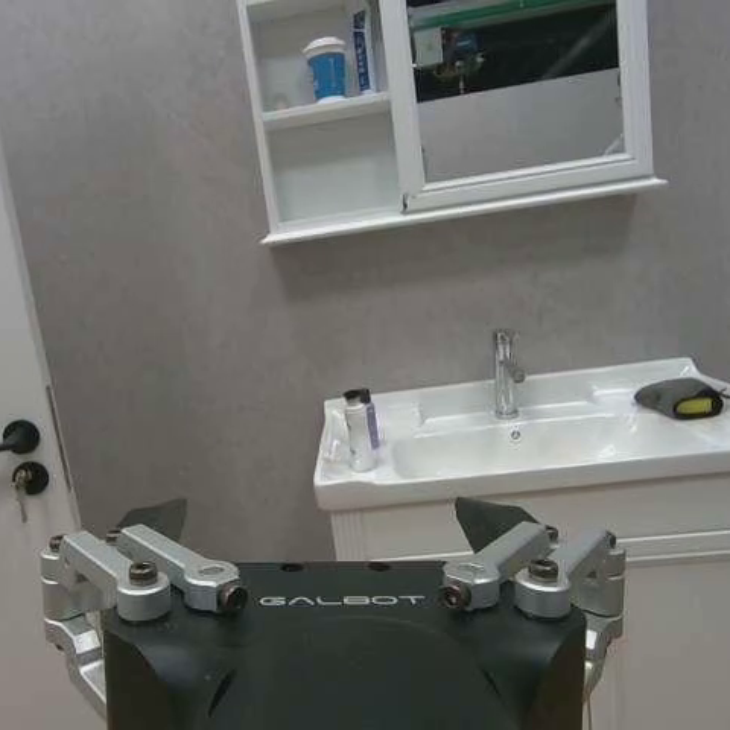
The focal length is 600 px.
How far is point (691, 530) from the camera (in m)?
0.91
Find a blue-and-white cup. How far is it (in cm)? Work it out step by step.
Pixel: (327, 69)
Endpoints: (322, 37), (333, 100)
Span in the image = √((333 − 322)² + (100 − 37)²) = 64 px
Actual span ≈ 11.7 cm
Depth = focal length × actual span / span in the image = 600 × 11.7 / 64 = 109.7 cm
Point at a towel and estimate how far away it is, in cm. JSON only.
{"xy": [679, 399], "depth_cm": 107.9}
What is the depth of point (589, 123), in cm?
114.5
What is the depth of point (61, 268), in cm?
135.1
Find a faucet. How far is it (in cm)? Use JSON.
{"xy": [502, 374], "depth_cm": 124.0}
